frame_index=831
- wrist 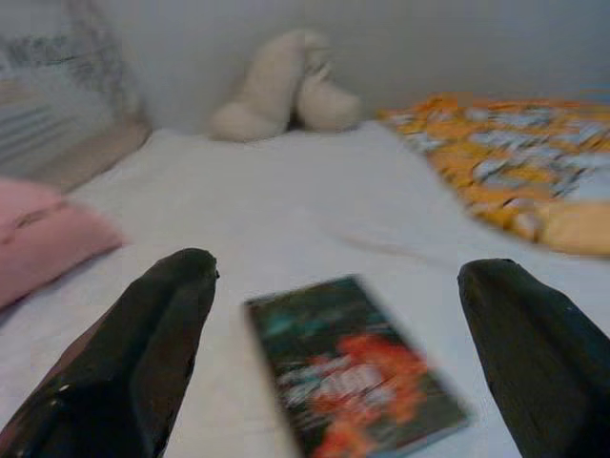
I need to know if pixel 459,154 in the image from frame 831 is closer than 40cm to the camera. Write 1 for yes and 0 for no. 0
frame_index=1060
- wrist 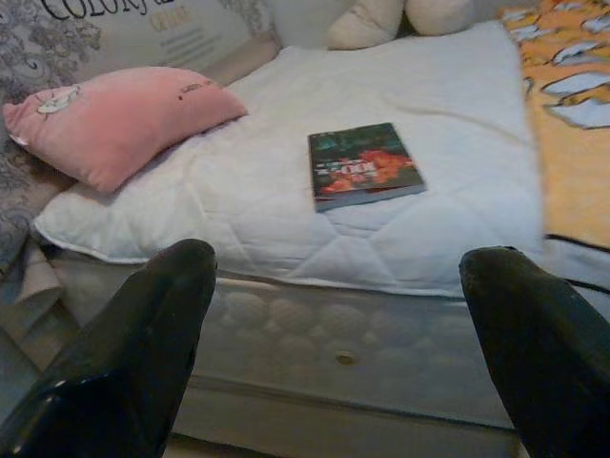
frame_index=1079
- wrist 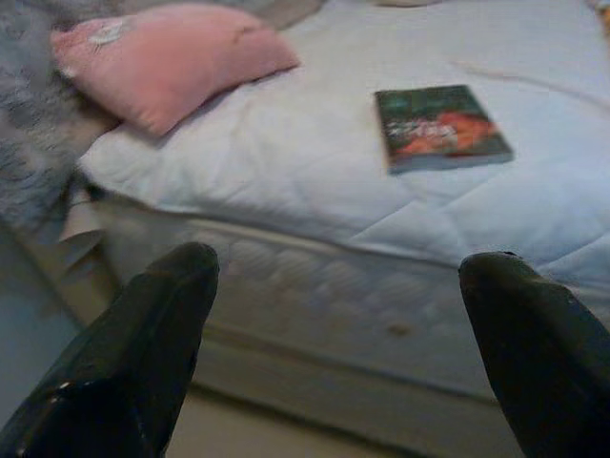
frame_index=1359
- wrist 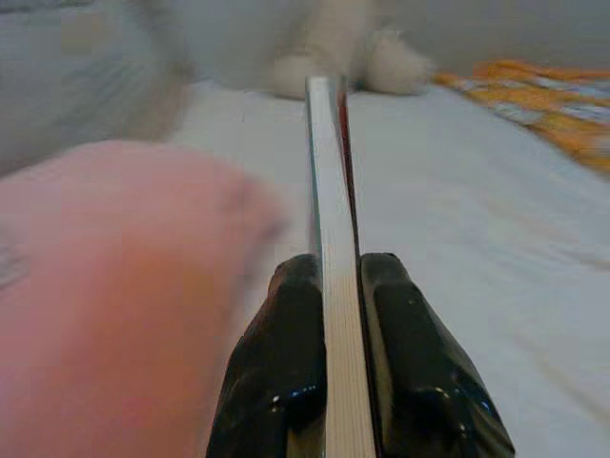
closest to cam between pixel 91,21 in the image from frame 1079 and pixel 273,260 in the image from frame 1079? pixel 273,260 in the image from frame 1079
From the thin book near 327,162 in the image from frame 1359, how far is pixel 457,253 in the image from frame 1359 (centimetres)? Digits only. 40.0
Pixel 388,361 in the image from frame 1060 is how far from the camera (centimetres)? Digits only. 51.6
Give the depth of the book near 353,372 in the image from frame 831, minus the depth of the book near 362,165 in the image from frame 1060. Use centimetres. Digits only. -18.9
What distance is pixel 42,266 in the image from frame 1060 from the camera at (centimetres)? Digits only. 63.1
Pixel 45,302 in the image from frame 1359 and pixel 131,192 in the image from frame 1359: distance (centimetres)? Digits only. 12.2
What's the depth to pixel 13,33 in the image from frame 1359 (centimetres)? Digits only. 43.2
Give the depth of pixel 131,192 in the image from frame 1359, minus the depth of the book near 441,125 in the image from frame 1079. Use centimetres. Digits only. -19.1
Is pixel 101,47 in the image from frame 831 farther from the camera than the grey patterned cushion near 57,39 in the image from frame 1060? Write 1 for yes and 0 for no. 1
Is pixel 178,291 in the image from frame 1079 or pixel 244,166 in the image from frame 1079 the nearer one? pixel 178,291 in the image from frame 1079
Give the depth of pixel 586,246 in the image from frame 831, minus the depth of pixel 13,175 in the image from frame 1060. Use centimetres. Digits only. -15.2
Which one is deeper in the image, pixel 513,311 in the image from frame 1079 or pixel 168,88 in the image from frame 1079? pixel 168,88 in the image from frame 1079
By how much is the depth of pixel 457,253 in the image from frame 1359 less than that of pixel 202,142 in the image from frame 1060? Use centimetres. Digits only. 26.1
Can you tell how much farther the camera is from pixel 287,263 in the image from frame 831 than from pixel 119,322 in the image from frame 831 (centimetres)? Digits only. 46.6
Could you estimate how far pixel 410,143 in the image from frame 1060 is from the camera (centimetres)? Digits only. 58.3
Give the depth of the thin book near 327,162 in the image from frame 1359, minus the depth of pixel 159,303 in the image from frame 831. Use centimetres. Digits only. 5.0
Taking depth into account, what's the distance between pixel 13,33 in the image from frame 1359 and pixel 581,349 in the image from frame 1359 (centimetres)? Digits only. 67.4
